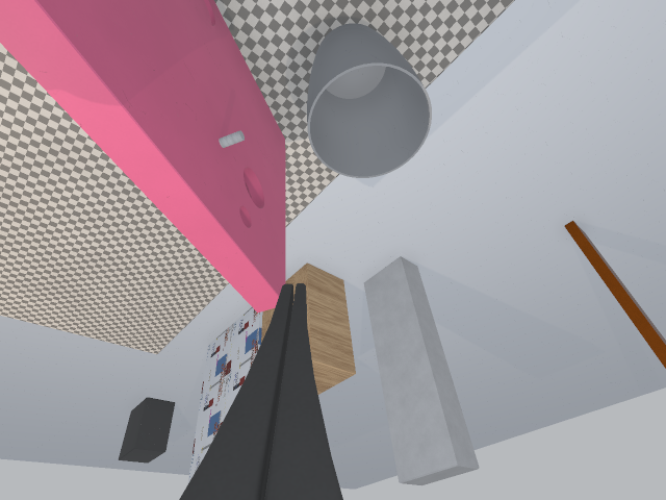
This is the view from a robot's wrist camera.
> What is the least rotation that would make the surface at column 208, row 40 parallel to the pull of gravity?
0 degrees
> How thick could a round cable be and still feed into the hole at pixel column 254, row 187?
30 millimetres
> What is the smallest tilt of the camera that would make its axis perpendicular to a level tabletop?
48 degrees
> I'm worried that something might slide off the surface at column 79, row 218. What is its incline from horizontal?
0 degrees
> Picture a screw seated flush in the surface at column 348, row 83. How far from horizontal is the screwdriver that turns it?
90 degrees
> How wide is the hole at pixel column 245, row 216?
14 millimetres
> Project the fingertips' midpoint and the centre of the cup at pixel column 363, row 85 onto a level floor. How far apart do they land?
73 millimetres
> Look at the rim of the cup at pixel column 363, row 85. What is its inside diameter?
84 millimetres
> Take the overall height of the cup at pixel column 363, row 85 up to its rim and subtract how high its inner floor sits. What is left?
107 millimetres
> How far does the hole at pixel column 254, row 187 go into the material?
10 millimetres
